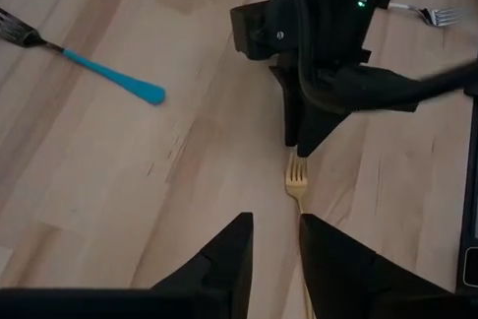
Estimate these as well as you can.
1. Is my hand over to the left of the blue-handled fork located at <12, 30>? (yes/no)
no
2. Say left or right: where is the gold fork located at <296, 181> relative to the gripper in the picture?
right
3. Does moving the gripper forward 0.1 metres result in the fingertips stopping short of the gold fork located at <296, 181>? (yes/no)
yes
